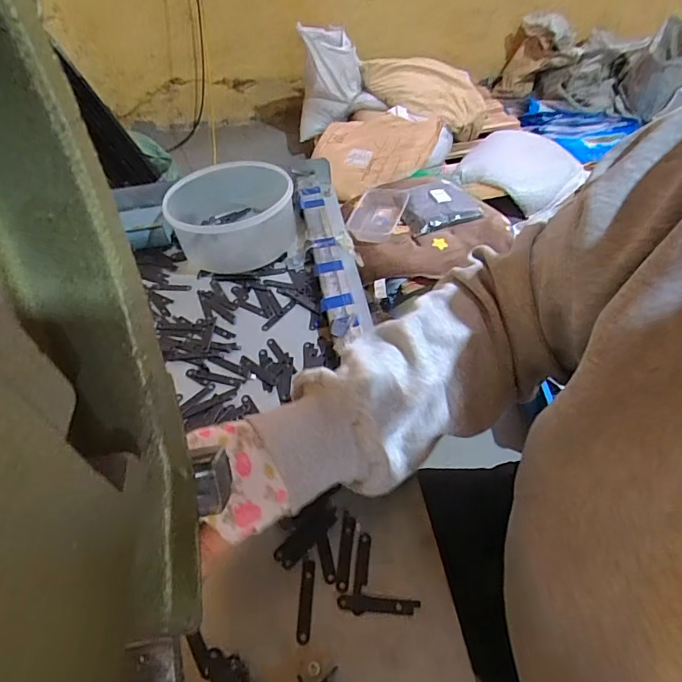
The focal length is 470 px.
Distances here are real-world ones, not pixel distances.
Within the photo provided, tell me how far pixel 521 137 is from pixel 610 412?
217.4cm

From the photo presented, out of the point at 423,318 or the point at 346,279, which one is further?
the point at 346,279

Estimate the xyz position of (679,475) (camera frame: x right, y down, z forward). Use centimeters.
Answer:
(14.7, 5.8, 20.4)

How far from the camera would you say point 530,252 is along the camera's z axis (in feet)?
1.098

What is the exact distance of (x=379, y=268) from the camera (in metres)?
1.004

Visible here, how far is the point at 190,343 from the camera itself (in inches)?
18.93

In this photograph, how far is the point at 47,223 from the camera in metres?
0.130

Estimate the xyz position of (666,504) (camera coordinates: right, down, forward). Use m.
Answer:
(0.143, 0.072, 0.207)

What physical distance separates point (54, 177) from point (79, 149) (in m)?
0.010

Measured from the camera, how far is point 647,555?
0.706ft

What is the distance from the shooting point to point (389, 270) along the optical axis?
0.999 meters

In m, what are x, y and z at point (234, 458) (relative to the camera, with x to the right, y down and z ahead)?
(-0.061, 0.067, 0.269)

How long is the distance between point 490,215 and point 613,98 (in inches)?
69.86

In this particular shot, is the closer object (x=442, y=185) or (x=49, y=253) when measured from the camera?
(x=49, y=253)

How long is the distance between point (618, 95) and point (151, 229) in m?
2.500

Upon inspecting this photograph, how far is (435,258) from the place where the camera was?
998mm

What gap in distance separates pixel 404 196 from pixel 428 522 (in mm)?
898

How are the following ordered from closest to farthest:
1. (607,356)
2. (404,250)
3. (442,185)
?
(607,356) → (404,250) → (442,185)

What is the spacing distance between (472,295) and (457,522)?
0.334m

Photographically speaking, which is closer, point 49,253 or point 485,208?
point 49,253

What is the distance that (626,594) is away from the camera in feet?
0.734

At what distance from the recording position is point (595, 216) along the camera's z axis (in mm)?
258

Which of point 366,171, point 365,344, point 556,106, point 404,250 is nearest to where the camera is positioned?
point 365,344
